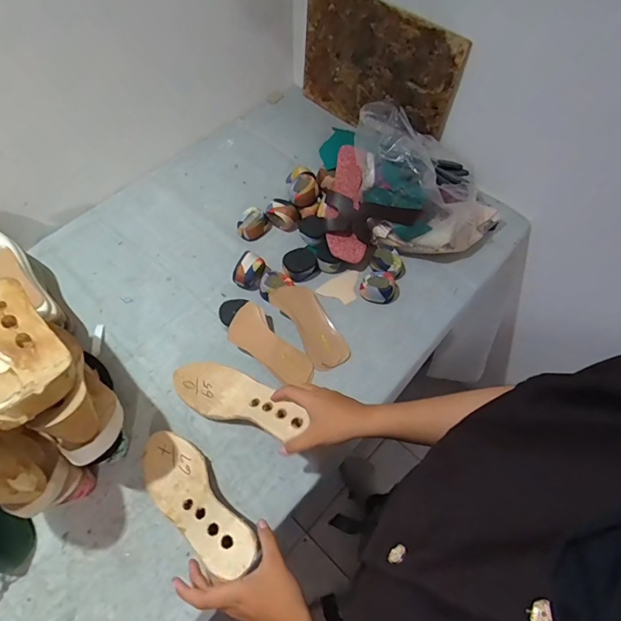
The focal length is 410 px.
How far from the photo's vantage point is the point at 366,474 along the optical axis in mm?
1253

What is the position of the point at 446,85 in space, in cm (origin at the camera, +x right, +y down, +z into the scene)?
(25.1, -41.6, 76.1)

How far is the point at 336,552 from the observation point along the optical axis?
119.5 cm

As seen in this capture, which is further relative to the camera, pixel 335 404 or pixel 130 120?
pixel 130 120

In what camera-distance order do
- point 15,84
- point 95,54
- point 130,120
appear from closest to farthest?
point 15,84, point 95,54, point 130,120

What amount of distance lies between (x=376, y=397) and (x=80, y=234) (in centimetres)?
64.5

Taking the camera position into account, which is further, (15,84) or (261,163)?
(261,163)

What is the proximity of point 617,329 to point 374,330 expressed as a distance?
2.028 ft

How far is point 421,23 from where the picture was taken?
2.310ft

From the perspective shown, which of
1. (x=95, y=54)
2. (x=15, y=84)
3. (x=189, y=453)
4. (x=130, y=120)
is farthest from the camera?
(x=130, y=120)

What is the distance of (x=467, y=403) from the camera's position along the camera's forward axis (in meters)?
0.479

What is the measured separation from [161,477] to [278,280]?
356mm

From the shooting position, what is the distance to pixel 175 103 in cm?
88.4

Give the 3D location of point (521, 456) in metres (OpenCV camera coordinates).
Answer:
(0.139, 0.096, 0.271)

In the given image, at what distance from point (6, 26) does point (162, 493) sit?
0.768m

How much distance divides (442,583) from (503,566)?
38 millimetres

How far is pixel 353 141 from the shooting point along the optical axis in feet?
2.588

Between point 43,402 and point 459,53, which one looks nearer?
point 43,402

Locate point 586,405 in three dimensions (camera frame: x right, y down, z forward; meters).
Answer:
(0.176, 0.060, 0.262)

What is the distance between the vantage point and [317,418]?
511 millimetres

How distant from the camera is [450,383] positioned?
117.4cm

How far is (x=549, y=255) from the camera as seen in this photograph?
0.922 m

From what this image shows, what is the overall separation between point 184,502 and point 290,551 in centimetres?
77.7
